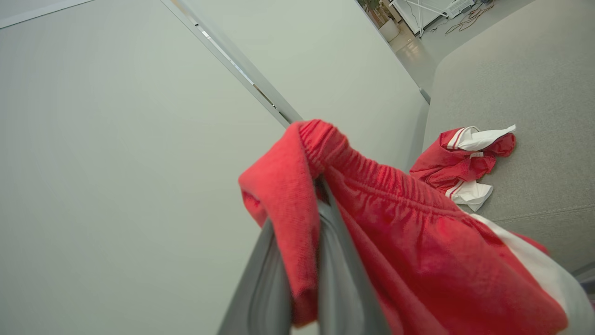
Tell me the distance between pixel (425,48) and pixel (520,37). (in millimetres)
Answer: Close to 2565 mm.
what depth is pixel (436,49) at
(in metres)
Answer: Estimated at 2.593 m.
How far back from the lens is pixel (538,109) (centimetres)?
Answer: 46.7 cm, roughly.
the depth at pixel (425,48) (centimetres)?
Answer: It's roughly 289.3 cm from the lens.
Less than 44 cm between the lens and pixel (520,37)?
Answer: No.
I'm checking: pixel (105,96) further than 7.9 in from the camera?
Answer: Yes.
